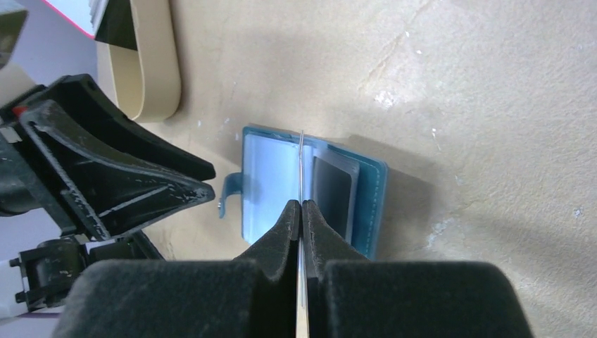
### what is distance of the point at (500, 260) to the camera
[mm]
142 millimetres

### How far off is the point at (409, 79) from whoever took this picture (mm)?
161 millimetres

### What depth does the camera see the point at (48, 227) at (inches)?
25.9 inches

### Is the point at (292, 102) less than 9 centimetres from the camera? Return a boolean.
False

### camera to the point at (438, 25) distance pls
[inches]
5.8 inches

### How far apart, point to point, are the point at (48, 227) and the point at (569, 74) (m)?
0.866 metres

